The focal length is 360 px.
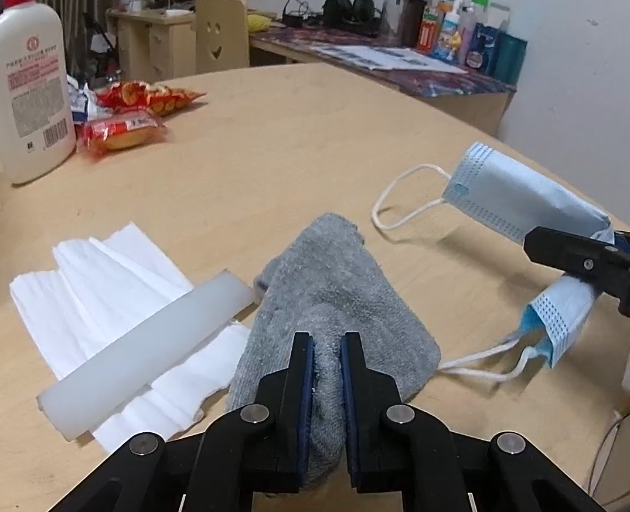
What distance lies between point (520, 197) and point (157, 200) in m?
0.217

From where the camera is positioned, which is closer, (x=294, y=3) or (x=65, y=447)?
(x=65, y=447)

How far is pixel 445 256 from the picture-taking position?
0.214m

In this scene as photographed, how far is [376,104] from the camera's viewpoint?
1.390ft

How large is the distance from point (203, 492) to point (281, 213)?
0.187 m

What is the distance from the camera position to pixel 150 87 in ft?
0.985

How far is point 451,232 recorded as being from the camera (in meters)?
0.234

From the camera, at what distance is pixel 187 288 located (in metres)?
0.166

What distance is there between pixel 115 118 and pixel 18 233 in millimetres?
132

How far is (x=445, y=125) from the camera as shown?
16.11 inches

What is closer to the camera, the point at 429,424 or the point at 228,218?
the point at 429,424

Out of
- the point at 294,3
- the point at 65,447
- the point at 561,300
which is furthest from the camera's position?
the point at 294,3

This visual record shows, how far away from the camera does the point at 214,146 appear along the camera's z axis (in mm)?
286

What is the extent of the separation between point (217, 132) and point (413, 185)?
0.586 ft

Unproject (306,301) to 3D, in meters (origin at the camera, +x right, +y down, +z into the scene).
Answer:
(-0.003, 0.018, 0.139)

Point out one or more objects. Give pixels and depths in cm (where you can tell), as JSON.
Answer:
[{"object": "grey sock", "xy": [331, 305], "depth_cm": 13.7}, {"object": "lotion bottle", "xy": [30, 77]}, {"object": "white tissues", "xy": [106, 276], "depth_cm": 15.3}, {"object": "wooden table", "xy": [264, 170], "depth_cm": 26.3}, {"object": "translucent bar", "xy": [147, 364], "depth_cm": 12.8}]

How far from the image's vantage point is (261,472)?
0.063m

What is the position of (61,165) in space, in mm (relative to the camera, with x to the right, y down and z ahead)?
(-216, -75, 245)
